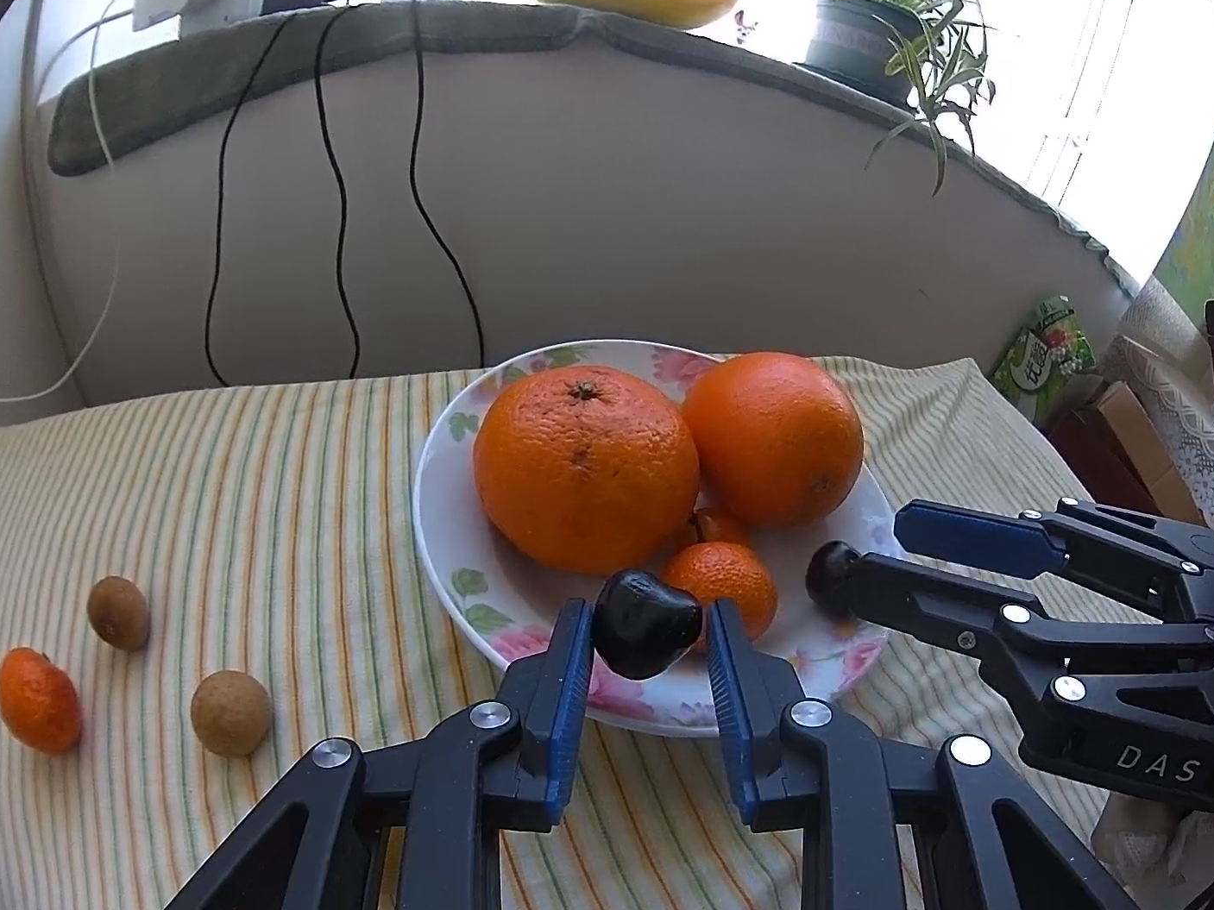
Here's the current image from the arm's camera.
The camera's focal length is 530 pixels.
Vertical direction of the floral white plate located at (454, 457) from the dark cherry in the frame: up
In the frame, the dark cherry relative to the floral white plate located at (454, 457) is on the right.
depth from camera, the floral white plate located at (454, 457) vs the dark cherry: farther
